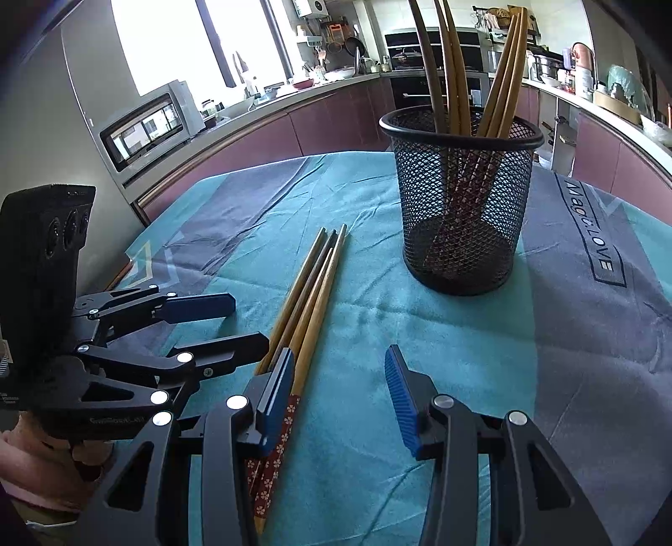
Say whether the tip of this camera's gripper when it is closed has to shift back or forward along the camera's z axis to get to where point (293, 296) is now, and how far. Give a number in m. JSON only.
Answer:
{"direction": "forward", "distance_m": 0.049}

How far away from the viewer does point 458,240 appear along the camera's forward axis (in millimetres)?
125

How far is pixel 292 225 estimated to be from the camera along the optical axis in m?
0.247

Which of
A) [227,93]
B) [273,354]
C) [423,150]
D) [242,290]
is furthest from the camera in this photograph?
[227,93]

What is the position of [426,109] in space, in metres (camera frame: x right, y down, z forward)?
(0.059, -0.121, 0.133)

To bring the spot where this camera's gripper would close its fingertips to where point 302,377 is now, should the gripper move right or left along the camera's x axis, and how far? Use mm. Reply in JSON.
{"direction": "left", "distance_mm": 21}

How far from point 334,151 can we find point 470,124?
1344 mm

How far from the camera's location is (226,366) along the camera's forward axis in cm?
11.5

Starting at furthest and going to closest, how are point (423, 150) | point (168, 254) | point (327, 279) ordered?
point (168, 254) → point (327, 279) → point (423, 150)

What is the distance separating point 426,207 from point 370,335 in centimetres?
7.8

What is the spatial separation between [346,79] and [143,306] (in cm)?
178.9

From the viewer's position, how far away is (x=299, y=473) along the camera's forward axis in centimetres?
10.3

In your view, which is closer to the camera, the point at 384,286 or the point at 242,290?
the point at 384,286

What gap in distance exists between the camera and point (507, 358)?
115mm

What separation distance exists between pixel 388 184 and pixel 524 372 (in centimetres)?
22.5

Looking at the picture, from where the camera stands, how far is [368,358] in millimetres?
139

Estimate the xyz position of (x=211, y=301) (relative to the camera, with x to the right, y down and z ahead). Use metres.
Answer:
(-0.092, 0.008, 0.173)

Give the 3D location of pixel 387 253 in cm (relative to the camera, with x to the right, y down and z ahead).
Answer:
(3.7, -2.8, 19.1)

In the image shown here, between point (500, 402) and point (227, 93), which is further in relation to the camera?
point (227, 93)

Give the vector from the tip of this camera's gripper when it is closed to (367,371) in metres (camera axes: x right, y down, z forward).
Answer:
(0.015, 0.007, 0.005)

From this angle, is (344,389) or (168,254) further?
(168,254)

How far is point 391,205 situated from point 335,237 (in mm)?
66

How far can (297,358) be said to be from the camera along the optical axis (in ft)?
0.476

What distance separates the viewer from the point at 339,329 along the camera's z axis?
0.156m

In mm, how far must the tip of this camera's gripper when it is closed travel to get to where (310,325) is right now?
37

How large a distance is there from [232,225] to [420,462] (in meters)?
0.292

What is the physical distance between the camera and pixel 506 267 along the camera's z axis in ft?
0.459
